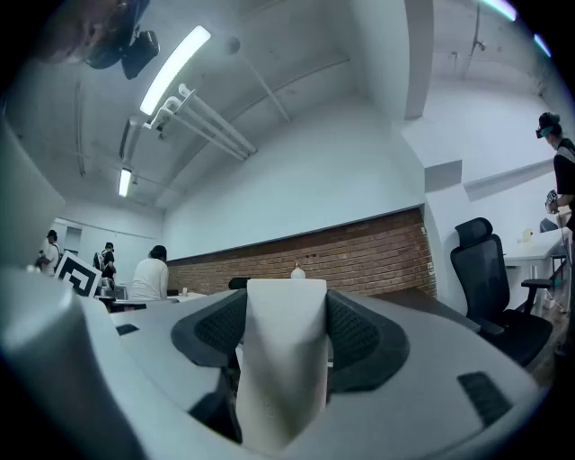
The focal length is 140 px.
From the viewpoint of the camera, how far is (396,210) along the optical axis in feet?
3.079

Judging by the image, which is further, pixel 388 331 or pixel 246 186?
pixel 246 186

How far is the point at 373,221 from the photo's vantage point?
1.119 meters

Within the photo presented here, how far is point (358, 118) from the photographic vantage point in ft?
3.974

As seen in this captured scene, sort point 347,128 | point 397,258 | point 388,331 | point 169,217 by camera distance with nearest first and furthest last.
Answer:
point 388,331 → point 397,258 → point 347,128 → point 169,217

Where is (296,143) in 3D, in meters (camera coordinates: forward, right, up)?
(1.537, 0.126, 1.061)

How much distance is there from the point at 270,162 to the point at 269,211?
69.8 centimetres

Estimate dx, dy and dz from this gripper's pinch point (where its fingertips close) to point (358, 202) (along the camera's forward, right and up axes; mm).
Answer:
(985, 626, 274)

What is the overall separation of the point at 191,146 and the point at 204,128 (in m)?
0.751

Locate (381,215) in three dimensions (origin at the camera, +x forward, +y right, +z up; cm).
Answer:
(100.2, 79.3, 10.7)

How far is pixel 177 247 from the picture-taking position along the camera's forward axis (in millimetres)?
2654

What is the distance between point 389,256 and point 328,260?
55.5 cm

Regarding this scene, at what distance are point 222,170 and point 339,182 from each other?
80.52 inches

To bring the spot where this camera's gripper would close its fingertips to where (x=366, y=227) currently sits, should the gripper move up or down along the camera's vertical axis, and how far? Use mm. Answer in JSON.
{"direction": "up", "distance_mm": 55}

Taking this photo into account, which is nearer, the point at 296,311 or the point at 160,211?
the point at 296,311

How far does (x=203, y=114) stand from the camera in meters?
1.294

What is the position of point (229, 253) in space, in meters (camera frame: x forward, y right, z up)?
(1.911, -0.852, -0.385)

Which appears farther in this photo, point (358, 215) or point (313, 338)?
point (358, 215)

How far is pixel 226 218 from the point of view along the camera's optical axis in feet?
6.144

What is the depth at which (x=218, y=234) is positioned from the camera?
6.237 ft

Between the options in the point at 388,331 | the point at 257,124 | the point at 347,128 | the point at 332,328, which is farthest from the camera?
the point at 257,124

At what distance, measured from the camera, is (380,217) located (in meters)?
1.093

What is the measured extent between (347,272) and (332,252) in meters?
0.227

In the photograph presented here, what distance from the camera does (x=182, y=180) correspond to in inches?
104.43

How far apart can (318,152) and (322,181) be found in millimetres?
387

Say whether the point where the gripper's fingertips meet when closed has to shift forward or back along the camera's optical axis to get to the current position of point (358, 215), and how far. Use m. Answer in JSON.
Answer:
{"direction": "forward", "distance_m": 0.964}

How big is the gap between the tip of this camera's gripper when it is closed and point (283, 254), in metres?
1.405
